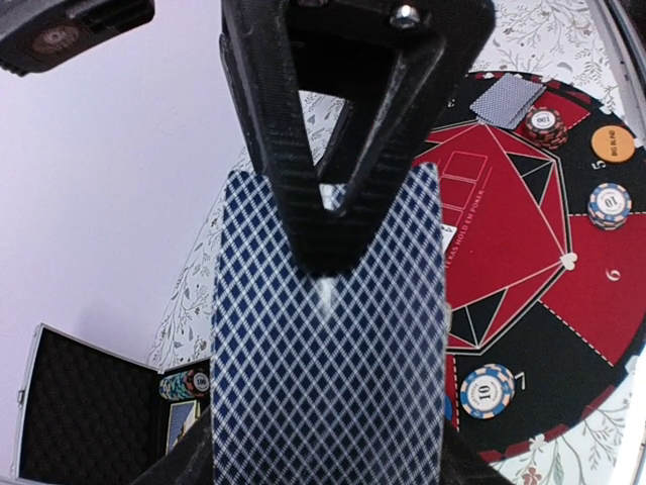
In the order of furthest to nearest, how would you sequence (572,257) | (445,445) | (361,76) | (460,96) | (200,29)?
1. (200,29)
2. (460,96)
3. (572,257)
4. (361,76)
5. (445,445)

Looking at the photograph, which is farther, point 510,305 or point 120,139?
point 120,139

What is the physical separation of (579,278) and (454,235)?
0.437ft

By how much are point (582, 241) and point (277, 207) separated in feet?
0.953

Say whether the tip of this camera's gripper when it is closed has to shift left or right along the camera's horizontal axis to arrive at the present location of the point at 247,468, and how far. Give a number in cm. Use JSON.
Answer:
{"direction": "left", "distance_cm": 1.7}

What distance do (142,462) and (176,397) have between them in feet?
0.385

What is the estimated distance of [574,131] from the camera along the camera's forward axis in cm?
28.6

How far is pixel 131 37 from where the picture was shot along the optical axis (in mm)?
526

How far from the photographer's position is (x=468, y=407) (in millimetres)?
227

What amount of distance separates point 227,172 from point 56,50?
2.140 ft

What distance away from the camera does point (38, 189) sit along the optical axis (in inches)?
17.14

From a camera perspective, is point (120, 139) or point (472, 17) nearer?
point (472, 17)

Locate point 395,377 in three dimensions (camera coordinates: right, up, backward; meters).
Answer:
(0.016, -0.029, -0.067)

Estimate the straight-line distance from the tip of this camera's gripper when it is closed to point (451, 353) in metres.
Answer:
0.222

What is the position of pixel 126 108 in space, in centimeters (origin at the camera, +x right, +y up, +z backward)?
(-36.1, 24.1, -54.1)

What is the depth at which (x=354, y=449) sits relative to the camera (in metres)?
0.064

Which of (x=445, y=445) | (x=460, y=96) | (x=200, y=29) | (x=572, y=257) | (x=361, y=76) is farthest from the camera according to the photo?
(x=200, y=29)

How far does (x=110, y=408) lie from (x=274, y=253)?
472 mm

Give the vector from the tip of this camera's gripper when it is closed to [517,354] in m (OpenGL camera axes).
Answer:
(0.161, -0.043, -0.147)

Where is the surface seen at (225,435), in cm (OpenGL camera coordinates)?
(-2.2, -4.5, -6.8)

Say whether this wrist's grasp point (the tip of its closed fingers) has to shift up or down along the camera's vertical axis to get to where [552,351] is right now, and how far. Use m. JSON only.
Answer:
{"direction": "down", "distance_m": 0.038}

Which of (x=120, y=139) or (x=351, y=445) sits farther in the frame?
(x=120, y=139)

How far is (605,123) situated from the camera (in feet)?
0.867

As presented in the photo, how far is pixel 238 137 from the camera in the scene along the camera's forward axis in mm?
735

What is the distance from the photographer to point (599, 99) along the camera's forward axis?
280 mm

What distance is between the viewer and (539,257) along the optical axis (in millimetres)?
265

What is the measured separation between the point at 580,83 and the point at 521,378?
0.345 m
